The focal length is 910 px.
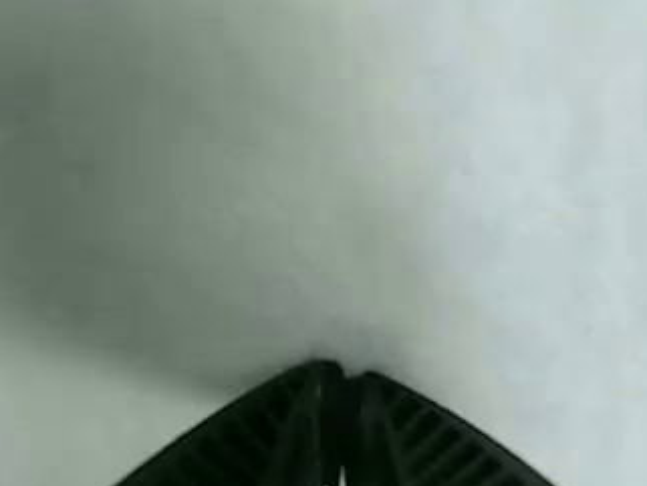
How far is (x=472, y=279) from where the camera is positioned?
0.138 metres

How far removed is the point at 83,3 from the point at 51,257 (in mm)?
37

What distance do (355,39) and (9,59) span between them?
43 millimetres

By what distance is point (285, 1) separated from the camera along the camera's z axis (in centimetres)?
11.3

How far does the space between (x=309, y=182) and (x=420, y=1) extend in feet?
0.093

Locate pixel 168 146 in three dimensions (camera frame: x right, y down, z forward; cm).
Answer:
(-2.1, -1.3, 12.3)

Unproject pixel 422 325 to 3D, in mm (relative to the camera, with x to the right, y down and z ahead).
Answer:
(15, 13, 142)

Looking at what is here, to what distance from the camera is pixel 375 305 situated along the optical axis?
0.459ft

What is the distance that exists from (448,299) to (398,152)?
27mm

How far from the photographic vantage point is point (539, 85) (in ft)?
0.403

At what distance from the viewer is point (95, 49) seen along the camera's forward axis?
11.7cm

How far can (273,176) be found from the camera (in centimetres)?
12.6

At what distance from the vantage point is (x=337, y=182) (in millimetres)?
127

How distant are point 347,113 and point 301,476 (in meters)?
0.048

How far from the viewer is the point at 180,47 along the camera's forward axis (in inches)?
4.58

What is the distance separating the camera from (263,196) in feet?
0.417

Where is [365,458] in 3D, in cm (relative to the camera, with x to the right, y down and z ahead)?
(0.6, 2.8, 12.0)
